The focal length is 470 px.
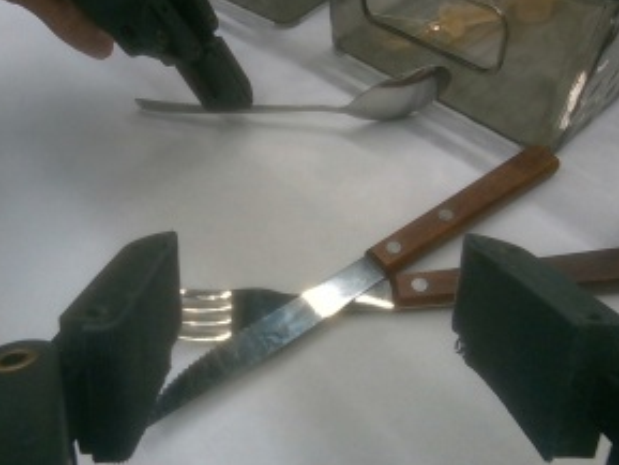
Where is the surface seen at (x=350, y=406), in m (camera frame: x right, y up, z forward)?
(0.014, -0.062, 0.167)

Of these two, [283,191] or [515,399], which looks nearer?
[515,399]

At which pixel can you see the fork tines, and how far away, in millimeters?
[210, 307], 194 millimeters

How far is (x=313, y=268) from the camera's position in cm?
20.2

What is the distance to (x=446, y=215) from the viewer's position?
0.199 meters

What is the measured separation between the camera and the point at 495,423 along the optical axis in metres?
0.160

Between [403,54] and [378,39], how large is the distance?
1.9cm

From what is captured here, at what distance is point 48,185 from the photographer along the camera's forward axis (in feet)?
0.826

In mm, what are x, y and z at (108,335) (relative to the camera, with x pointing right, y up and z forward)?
(-29, -15, 64)

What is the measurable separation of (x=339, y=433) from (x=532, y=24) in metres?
0.170

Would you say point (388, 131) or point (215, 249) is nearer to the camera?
point (215, 249)

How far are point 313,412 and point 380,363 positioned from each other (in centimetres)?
3.0

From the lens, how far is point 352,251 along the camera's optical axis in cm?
20.5

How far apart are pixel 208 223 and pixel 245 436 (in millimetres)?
100

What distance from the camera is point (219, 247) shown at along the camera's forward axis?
214 mm

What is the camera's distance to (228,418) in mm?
168

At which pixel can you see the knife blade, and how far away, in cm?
(294, 322), 18.5 cm

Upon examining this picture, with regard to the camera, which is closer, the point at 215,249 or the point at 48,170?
the point at 215,249

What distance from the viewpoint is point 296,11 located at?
1.031ft
